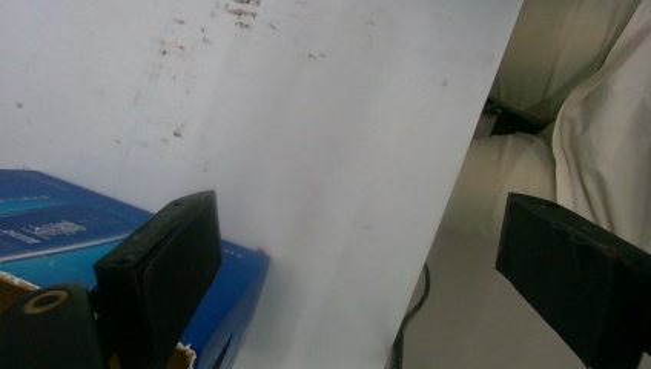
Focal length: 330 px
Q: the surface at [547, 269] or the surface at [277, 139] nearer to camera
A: the surface at [547, 269]
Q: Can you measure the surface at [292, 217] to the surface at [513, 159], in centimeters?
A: approx. 29.5cm
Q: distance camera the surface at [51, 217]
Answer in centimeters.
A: approx. 22.5cm
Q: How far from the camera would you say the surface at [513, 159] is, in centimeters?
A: approx. 41.6cm
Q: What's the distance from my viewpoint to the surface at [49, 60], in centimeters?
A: approx. 31.0cm
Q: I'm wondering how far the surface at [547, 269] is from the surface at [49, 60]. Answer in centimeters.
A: approx. 41.2cm
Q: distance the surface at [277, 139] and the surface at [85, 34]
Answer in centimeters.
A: approx. 20.5cm
